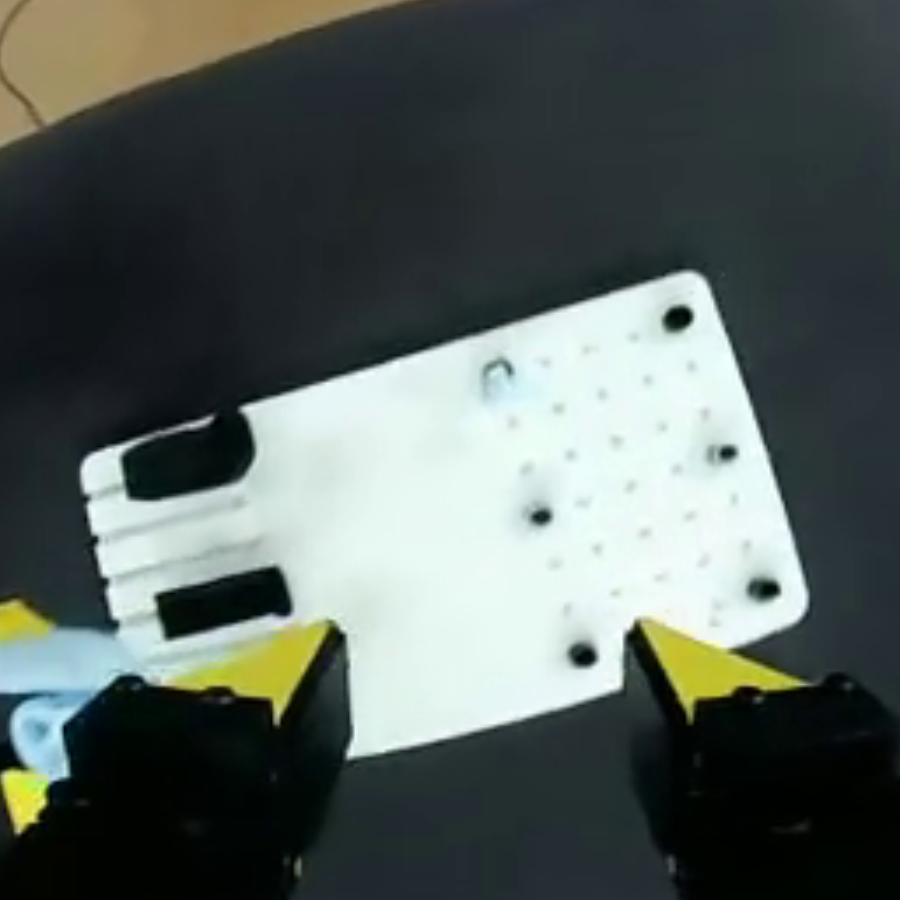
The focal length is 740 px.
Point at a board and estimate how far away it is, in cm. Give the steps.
Location: (488, 548)
Endpoints: (387, 360), (500, 725)
Span in the image = sqrt((500 - 387)^2 + (725 - 360)^2) = 382 px
Physical span ≈ 16.1 cm
Depth = focal length * physical span / span in the image = 740 * 16.1 / 382 = 31.2 cm
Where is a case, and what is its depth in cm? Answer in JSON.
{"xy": [68, 670], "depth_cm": 14.2}
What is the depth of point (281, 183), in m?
0.338
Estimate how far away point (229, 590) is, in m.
0.273
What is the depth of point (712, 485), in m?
0.299
